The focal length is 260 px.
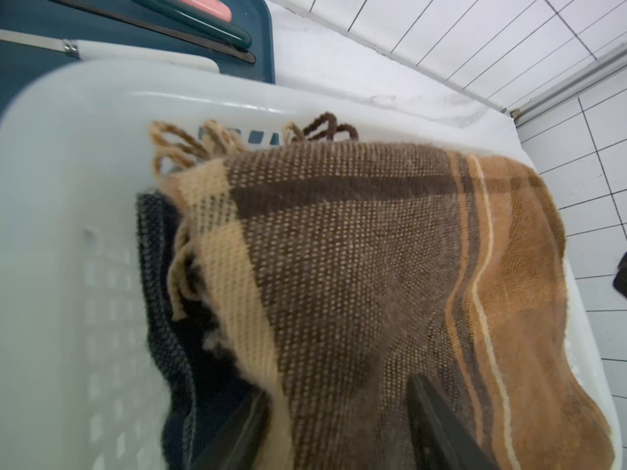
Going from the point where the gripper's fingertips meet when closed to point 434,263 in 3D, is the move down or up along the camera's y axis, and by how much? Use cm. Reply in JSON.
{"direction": "up", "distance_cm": 3.8}

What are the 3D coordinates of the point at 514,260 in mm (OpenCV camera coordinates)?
(129, 15, 161)

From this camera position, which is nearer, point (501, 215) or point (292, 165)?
point (292, 165)

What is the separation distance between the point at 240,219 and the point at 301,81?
24.7 cm

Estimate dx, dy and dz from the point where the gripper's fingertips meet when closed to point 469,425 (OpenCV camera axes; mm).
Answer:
(70, 37, 29)

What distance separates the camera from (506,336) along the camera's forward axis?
152 millimetres

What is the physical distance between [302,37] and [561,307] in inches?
13.04

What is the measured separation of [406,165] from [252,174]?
64 mm

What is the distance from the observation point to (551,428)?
0.550 feet

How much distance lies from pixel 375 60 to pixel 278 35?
13.6 centimetres

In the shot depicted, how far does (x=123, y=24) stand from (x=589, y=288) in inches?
30.50

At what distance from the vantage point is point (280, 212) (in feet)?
0.24

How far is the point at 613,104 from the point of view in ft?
1.48

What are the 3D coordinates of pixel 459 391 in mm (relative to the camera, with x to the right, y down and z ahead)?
(70, 70, 122)

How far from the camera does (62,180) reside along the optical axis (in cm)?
8.5

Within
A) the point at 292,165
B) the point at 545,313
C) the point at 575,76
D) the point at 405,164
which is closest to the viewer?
the point at 292,165

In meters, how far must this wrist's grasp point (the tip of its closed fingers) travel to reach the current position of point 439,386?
0.06

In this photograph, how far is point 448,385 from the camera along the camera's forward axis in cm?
11.8

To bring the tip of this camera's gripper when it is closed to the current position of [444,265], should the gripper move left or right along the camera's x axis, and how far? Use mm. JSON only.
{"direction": "right", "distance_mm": 56}

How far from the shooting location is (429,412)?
2.78 inches

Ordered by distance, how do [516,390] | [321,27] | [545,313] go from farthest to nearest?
[321,27] → [545,313] → [516,390]

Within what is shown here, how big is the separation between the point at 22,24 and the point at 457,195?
267mm

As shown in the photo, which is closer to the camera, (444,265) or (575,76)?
(444,265)

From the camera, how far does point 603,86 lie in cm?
46.2

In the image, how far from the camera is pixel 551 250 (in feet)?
0.57

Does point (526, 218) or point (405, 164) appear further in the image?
point (526, 218)

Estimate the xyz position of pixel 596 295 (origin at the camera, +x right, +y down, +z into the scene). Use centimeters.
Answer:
(54.8, 11.0, 47.6)
